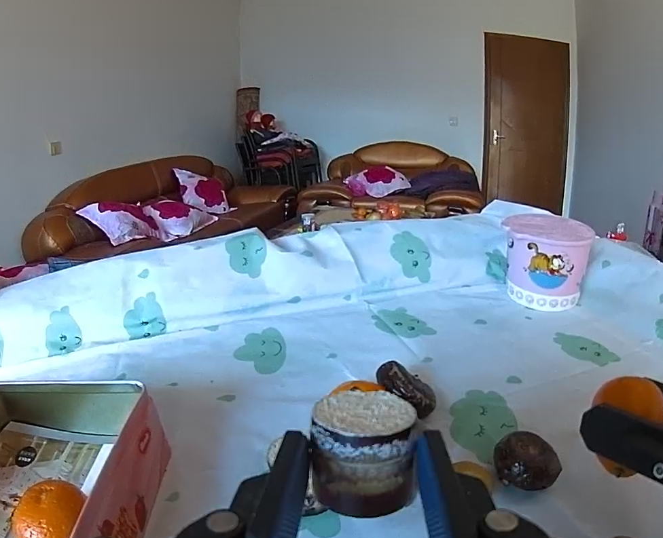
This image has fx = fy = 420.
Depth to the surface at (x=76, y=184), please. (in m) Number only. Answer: 2.33
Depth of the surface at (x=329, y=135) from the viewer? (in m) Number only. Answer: 4.22
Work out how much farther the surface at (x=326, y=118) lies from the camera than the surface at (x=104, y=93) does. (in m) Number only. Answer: 1.63
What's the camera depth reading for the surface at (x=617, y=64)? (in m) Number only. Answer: 2.48
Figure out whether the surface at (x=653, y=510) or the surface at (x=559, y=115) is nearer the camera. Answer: surface at (x=653, y=510)
